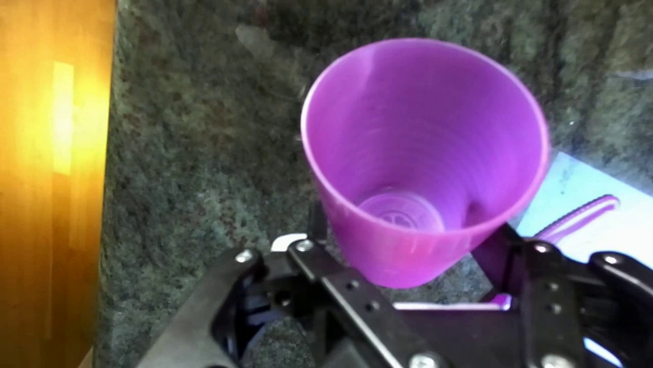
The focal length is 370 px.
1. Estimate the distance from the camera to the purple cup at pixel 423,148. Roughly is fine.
Roughly 163 mm.
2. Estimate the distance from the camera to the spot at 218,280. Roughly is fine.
Roughly 106 mm.
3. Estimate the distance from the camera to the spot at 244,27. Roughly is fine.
Roughly 167 mm.
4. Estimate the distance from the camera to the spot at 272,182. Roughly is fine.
Roughly 197 mm.
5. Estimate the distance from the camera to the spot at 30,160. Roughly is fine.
Roughly 1193 mm.
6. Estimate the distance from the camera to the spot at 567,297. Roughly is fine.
Roughly 93 mm.
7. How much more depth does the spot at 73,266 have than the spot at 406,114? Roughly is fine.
Roughly 1207 mm.
